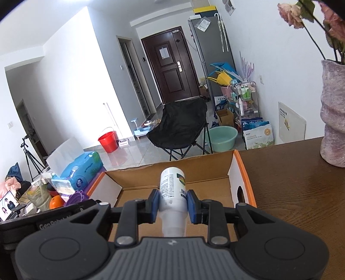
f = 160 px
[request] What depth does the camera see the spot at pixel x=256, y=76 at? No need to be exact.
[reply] 1.42 m
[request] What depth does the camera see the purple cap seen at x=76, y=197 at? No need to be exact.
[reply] 0.19 m
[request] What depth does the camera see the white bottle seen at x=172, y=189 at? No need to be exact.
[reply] 0.13 m
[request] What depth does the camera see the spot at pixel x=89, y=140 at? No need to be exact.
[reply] 2.96 m
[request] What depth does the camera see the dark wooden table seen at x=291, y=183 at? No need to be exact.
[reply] 0.27 m
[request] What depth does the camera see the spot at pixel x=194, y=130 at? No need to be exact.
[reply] 1.43 m
